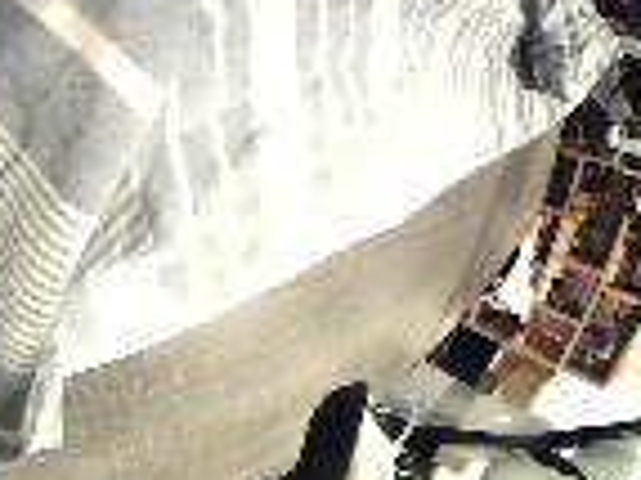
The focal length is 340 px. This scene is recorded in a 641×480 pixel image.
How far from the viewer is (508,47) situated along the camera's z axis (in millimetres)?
217

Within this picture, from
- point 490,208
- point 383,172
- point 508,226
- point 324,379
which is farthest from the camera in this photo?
point 508,226

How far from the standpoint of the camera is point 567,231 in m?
1.956

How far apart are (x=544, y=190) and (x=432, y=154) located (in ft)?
2.512

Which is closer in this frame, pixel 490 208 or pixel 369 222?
pixel 369 222

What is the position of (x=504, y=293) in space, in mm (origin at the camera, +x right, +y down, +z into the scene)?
(892, 299, 1586)

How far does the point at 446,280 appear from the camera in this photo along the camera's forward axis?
353 mm

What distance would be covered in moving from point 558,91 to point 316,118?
26.2 cm

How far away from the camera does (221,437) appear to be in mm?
188

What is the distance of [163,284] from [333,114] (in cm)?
8.1

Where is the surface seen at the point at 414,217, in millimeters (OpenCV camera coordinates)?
(66, -14, 237)

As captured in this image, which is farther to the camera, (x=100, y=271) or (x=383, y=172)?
(x=383, y=172)

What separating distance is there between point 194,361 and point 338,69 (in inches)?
5.29

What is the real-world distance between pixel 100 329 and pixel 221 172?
5.9cm

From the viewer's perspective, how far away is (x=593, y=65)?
24.6 cm

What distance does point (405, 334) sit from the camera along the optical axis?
0.327m

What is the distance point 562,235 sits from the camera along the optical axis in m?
1.983

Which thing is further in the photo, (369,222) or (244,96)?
(369,222)

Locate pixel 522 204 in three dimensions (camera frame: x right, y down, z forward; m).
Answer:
(0.360, -0.047, 0.557)

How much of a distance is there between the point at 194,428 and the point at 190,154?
0.151 m

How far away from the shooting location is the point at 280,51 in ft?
0.294

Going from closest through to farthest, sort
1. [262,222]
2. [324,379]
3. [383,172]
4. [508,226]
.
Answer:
[262,222] < [383,172] < [324,379] < [508,226]

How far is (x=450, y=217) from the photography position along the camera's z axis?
290 millimetres
